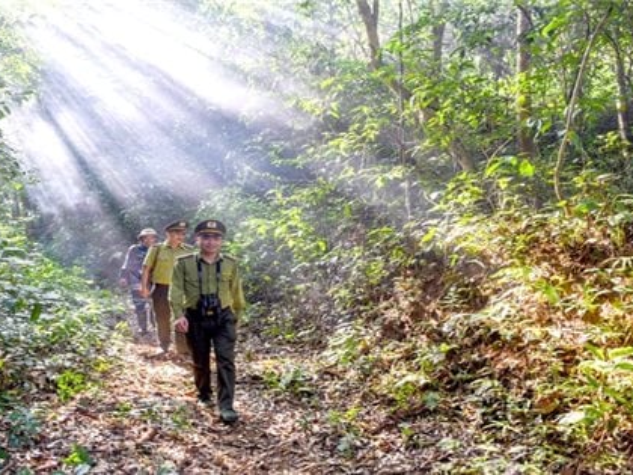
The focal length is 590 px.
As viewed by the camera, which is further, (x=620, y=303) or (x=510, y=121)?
(x=510, y=121)

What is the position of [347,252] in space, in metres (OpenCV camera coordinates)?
(0.57, 0.28, 11.13)

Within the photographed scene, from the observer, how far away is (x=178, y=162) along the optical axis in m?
22.1

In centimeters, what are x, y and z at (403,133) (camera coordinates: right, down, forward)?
(158, -191, 1095)

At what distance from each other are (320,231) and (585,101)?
685 centimetres

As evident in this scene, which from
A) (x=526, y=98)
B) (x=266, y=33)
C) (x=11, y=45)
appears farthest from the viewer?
(x=266, y=33)

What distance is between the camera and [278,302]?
12.6 metres

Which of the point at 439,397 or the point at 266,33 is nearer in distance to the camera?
the point at 439,397

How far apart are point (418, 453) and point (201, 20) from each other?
68.8 feet

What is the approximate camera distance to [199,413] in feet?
21.3

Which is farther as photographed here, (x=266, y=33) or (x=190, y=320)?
(x=266, y=33)

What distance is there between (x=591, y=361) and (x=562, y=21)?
3.30 meters

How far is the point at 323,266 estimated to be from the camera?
1195 cm

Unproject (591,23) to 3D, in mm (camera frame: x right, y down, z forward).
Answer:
(3219, -2521, 7213)

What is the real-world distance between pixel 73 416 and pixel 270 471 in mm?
2157

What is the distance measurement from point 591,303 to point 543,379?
2.88 feet

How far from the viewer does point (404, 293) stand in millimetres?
8698

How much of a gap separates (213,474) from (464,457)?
2.17m

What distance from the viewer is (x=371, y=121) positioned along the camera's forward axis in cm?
1119

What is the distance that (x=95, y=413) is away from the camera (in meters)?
6.02

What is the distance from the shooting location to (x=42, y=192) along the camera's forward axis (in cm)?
2940

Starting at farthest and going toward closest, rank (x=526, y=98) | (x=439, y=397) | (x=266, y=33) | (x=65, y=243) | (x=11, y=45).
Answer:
(x=65, y=243) → (x=266, y=33) → (x=11, y=45) → (x=526, y=98) → (x=439, y=397)

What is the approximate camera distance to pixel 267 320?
39.1ft
